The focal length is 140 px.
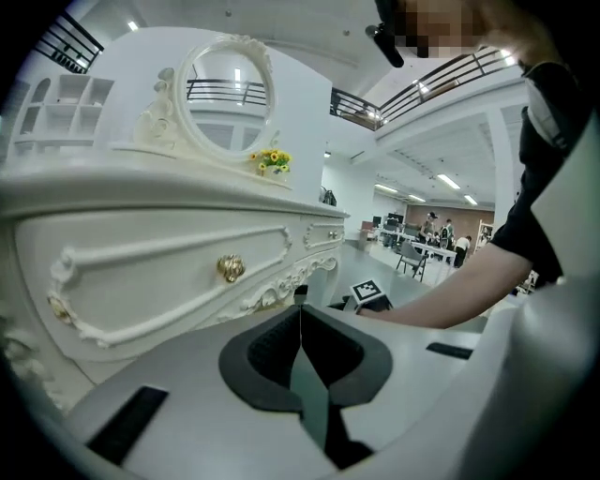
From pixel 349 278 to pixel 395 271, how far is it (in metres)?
0.99

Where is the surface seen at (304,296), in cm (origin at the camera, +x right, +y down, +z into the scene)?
(5.2, 50.6, 119.3)

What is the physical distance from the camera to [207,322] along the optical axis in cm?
13.3

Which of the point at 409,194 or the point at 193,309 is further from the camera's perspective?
the point at 409,194

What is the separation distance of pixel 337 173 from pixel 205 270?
3.78 meters

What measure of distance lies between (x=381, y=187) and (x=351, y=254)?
268.2 centimetres

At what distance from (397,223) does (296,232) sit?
498.5 cm

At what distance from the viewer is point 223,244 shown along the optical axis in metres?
0.14

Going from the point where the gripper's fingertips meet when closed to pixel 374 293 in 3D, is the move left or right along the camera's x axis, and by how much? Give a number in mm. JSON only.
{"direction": "right", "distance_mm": 154}

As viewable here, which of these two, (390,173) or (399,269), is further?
(390,173)

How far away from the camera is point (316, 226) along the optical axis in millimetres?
391

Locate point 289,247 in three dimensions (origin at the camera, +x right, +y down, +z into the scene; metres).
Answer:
(-0.018, 0.018, 0.287)

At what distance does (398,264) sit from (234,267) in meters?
3.03

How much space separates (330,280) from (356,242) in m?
3.38

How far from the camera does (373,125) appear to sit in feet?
7.73

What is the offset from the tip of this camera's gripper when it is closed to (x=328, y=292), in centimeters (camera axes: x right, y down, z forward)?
(15.9, 24.3, 63.4)

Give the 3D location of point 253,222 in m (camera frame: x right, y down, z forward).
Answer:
(-0.060, -0.022, 0.185)

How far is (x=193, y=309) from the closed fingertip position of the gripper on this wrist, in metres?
0.11

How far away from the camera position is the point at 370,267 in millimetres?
2079

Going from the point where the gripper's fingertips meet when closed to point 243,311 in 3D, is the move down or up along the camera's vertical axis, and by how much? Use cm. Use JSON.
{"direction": "down", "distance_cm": 5.9}

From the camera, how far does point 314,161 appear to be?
99.9 centimetres

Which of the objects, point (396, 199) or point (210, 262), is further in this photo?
point (396, 199)

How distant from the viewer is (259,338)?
0.07 meters

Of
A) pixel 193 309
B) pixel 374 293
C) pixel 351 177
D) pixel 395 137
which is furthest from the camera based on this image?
pixel 351 177

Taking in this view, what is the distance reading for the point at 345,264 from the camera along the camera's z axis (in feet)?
7.00

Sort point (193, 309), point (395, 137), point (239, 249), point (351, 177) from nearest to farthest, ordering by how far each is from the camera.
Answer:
point (193, 309) → point (239, 249) → point (395, 137) → point (351, 177)

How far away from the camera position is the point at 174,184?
7.8 centimetres
